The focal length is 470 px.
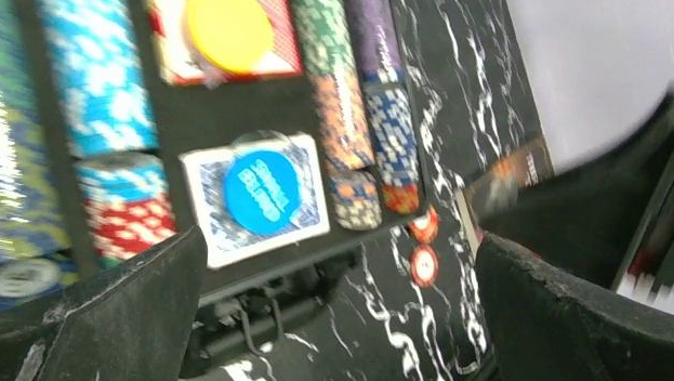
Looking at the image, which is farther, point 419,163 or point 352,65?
point 419,163

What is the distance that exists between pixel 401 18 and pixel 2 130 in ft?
1.233

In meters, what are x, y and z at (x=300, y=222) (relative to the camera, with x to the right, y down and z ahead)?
(-0.024, 0.021, 0.308)

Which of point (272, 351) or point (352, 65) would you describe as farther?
point (272, 351)

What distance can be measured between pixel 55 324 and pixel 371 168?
0.969 ft

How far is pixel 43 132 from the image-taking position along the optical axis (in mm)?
220

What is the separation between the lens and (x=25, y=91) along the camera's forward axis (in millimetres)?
211

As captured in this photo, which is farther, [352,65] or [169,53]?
[352,65]

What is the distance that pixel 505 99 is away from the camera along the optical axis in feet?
1.948

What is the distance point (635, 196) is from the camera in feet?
0.739

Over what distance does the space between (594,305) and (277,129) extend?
0.804ft

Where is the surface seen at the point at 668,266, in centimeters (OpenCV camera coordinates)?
(16.2, 3.7, 22.4)

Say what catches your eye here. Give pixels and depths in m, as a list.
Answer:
- yellow disc (228, 26): 0.262 m
- red deck (267, 2): 0.299 m
- blue deck (208, 213): 0.267 m

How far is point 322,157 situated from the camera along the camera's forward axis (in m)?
0.329

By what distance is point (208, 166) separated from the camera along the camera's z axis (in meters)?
0.268

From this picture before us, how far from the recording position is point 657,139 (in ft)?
0.721

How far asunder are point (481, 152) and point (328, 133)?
11.30 inches

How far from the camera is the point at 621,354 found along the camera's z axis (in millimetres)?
70
